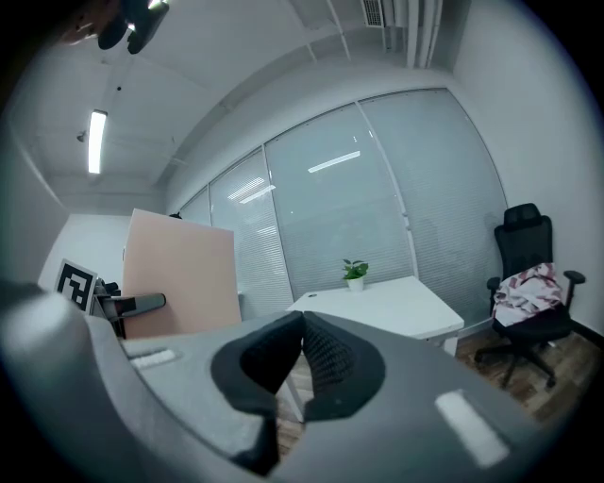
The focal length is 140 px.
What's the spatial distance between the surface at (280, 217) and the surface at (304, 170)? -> 0.513 meters
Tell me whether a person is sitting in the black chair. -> No, nobody is sitting in the black chair.
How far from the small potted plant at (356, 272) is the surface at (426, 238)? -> 0.653 meters
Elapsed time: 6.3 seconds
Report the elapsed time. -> The elapsed time is 6.3 seconds.
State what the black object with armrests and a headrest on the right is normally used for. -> Sitting on
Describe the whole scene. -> A wide, fisheye view shows an office-like room with pale walls, glass panels with blinds and a wood-look floor. A white table holds a green plant in a white pot, and a black office chair with a patterned cloth on its seat stands to the right. A gripper with black fingers fills the foreground, and a pale pinkish panel is on the left.
